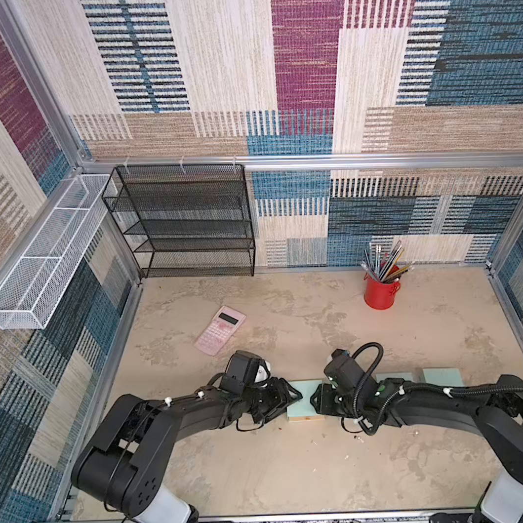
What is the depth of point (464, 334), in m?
1.07
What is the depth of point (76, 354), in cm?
93.5
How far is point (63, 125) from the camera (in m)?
0.86
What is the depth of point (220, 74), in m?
0.81
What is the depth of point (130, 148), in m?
0.93
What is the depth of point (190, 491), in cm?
81.4
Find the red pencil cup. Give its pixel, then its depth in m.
(379, 295), 1.112 m
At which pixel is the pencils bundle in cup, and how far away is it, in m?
(385, 268), 1.090 m
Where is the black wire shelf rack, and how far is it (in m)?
(177, 217), 1.101 m
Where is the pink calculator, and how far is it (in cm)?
(226, 321), 108.1 cm
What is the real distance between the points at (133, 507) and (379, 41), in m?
0.91
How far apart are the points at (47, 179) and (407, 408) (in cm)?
90.7
